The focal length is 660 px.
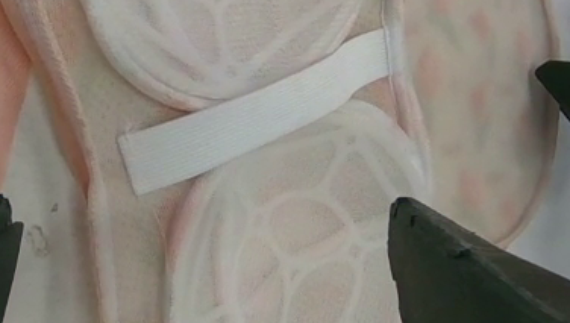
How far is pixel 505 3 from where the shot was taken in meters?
0.405

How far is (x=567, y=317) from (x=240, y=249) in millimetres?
196

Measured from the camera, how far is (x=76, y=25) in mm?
193

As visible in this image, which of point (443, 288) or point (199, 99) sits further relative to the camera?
point (199, 99)

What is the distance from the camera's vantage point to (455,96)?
1.236ft

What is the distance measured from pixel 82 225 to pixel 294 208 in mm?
101

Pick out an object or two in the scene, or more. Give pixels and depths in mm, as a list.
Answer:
- white strap (256, 116): 244 mm

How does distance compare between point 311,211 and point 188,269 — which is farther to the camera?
point 311,211

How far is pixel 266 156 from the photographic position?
0.882ft

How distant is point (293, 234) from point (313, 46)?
8.2cm

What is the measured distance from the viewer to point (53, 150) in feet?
0.682

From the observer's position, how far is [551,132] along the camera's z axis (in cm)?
46.2

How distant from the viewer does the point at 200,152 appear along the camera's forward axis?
0.234 meters

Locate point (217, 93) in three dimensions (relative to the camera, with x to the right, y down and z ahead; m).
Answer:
(-0.025, -0.025, 0.235)

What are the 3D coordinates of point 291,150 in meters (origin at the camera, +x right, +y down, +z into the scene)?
(0.002, -0.005, 0.278)

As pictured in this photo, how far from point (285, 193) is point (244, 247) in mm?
30

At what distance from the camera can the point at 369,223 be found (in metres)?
0.312

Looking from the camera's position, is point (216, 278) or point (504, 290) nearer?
point (504, 290)
